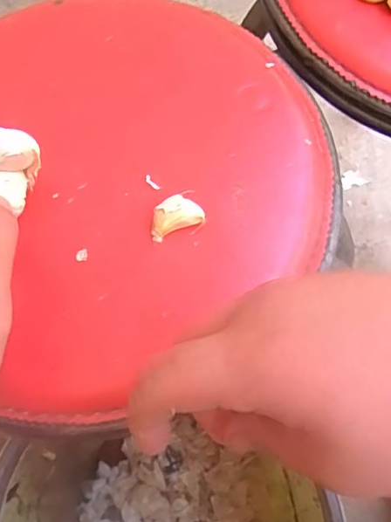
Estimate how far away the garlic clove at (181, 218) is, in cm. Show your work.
Edge pixels: (150, 233), (203, 210)
Actual size ≈ 3.1 cm
Size in the image = √((203 − 150)² + (233 − 210)²) = 58 px
Focal length ≈ 550 px
Distance from the camera = focal length × actual size / size in the image = 550 × 3.1 / 58 = 29.4 cm
